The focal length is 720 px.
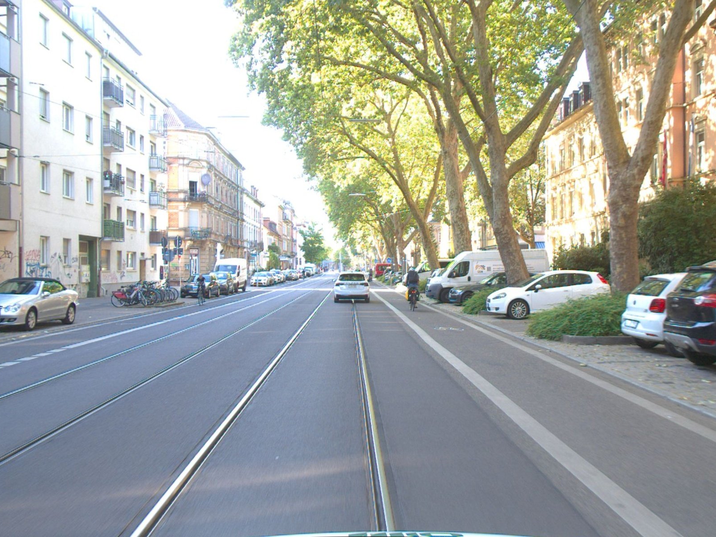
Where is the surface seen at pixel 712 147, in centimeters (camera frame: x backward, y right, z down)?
(-3382, 1673, -547)

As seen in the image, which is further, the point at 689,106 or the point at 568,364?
the point at 689,106

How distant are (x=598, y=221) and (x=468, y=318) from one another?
2804 cm

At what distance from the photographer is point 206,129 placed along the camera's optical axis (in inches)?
2958

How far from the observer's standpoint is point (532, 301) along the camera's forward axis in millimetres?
23042

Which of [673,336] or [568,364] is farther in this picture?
[568,364]

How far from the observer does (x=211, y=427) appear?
23.3ft

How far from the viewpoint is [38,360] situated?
13.3m

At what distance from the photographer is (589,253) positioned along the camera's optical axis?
4273cm

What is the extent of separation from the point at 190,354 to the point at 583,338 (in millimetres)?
7976

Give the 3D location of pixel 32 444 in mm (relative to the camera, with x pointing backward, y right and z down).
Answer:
(-6539, -2924, 1503)

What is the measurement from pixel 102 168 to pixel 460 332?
31606 mm

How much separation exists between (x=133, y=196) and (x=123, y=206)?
2.45 metres

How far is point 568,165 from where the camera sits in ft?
183

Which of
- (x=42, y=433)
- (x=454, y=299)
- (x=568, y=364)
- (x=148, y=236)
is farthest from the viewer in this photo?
(x=148, y=236)

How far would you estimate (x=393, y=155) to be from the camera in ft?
167

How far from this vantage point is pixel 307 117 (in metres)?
44.6

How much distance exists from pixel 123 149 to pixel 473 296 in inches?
1105

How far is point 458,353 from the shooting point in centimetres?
1360

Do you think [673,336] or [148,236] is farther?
[148,236]

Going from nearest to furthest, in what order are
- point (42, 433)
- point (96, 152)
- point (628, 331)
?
point (42, 433) → point (628, 331) → point (96, 152)

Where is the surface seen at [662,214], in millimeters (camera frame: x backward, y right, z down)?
(-28463, 12093, -2044)

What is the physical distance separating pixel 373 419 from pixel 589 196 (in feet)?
154
